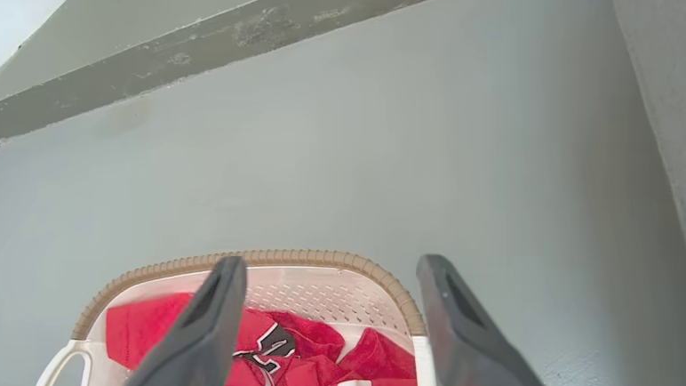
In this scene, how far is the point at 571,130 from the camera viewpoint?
413 millimetres

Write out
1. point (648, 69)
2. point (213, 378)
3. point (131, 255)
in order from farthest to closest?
point (131, 255)
point (648, 69)
point (213, 378)

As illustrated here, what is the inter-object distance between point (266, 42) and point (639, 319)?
20.09 inches

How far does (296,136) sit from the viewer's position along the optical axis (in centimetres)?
52.3

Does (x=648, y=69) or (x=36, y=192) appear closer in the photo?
(x=648, y=69)

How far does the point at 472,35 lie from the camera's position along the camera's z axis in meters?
0.499

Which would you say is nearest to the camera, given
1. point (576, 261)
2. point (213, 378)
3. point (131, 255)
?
point (213, 378)

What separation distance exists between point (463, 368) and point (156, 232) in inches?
20.65

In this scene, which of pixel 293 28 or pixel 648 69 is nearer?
pixel 648 69

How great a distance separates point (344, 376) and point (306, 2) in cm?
42.9

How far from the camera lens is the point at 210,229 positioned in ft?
1.668

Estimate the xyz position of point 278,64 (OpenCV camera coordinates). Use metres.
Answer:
(-0.085, -0.169, 0.586)

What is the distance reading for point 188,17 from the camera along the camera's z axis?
1.882 ft

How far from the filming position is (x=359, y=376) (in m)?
0.344

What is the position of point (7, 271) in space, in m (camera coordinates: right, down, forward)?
(-0.503, 0.116, 0.606)

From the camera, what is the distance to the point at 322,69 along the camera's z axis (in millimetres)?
554

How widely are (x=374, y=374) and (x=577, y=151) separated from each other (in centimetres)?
26.5

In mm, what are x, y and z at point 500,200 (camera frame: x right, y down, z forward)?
(144, 8, 406)

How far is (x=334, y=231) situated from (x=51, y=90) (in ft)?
1.740

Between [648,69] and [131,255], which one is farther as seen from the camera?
[131,255]

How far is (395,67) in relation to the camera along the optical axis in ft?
1.690

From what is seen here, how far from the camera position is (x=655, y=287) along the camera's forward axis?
332 mm

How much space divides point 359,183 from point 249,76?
24.4 centimetres
